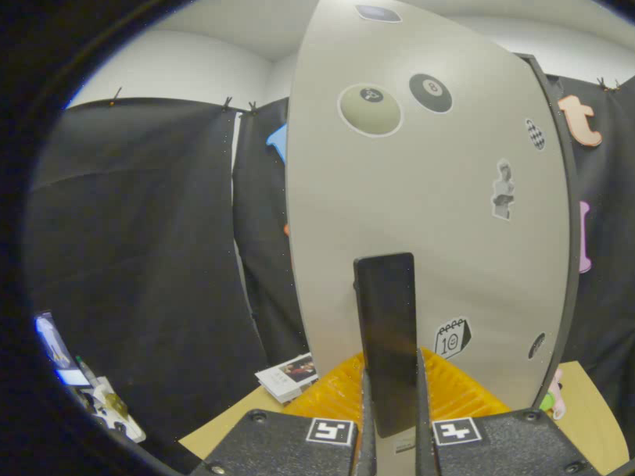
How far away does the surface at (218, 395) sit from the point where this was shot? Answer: Approximately 36.4 in
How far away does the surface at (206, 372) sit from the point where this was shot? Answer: Approximately 36.5 in
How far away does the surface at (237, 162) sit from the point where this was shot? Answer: Approximately 47.7 in
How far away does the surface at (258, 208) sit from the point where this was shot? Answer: Approximately 44.5 in
